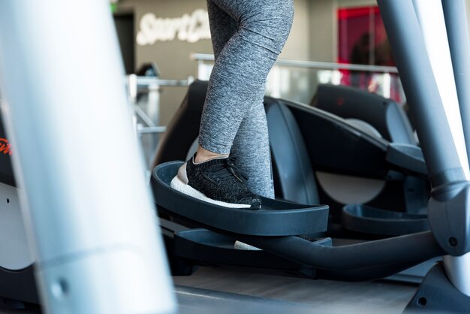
1. Is the white shoe sole at pixel (200, 195) in excess of 5m from the lens?
A) No B) Yes
A
2. Say whether the spot at (120, 235) sits closer to the lens than the spot at (206, 153) does.
A) Yes B) No
A
3. Guess how far the black sneaker at pixel (215, 183) is from the lens.
A) 2.97m B) 4.35m C) 2.02m
A
